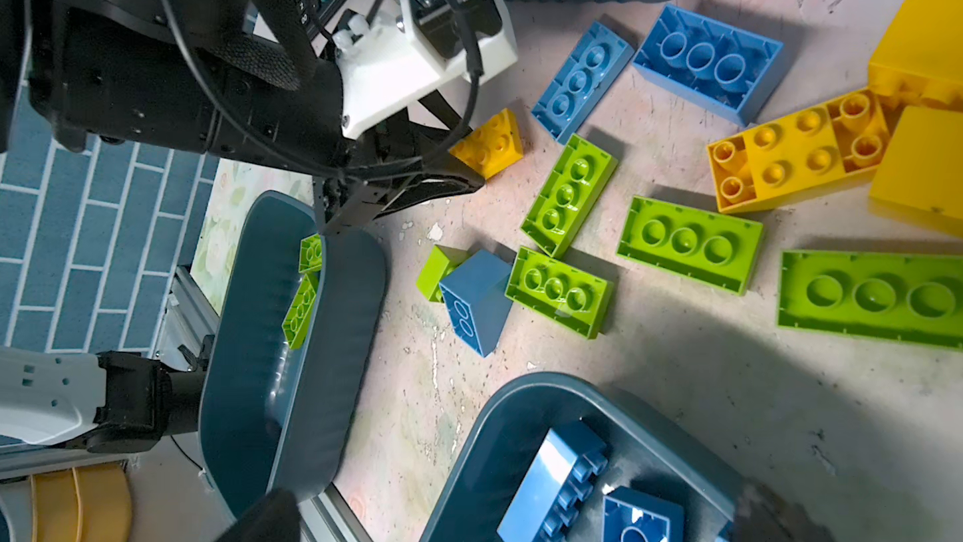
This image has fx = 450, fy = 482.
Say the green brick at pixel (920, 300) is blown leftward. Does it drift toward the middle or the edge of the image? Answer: the middle
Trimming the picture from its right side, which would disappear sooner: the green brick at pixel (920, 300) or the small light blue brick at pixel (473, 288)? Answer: the green brick
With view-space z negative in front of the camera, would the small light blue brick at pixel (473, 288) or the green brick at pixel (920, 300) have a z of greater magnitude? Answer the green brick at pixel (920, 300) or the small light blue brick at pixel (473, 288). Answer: the small light blue brick
